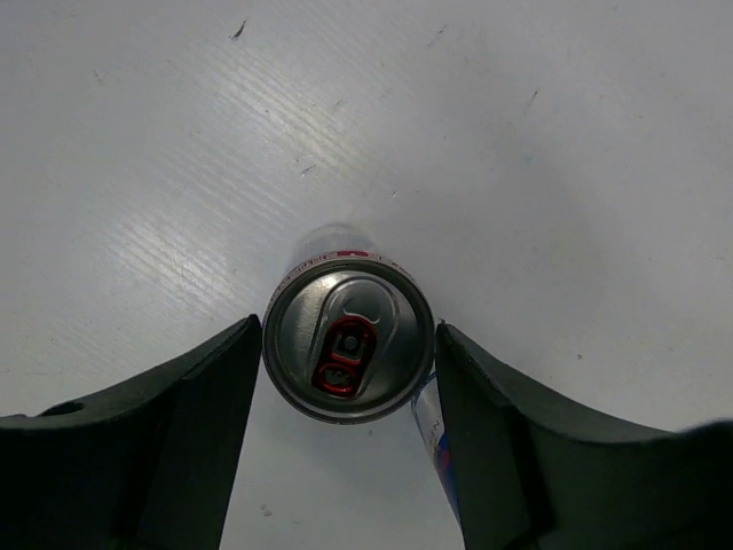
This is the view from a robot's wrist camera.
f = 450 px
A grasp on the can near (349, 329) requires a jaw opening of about 52 mm.
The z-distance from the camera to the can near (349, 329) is 129 mm.
